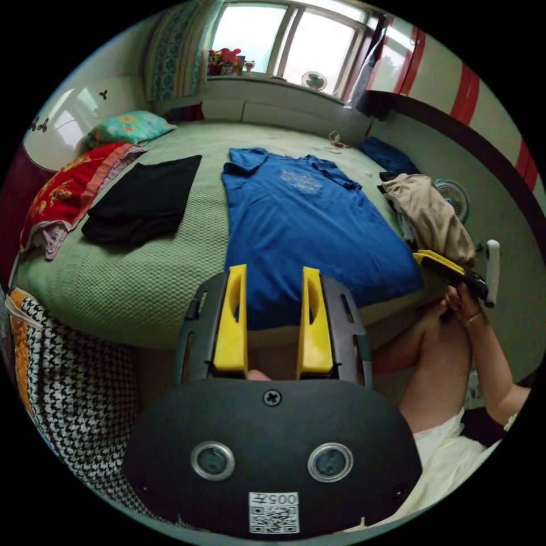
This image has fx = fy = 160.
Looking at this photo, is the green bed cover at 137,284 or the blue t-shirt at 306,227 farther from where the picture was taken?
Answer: the blue t-shirt
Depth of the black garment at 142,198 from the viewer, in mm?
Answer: 369 millimeters
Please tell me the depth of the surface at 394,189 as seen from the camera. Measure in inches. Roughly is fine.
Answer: 22 inches
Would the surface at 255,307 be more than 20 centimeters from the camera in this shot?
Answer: yes
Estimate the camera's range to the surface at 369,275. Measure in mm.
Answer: 420 millimeters
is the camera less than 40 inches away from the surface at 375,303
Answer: yes
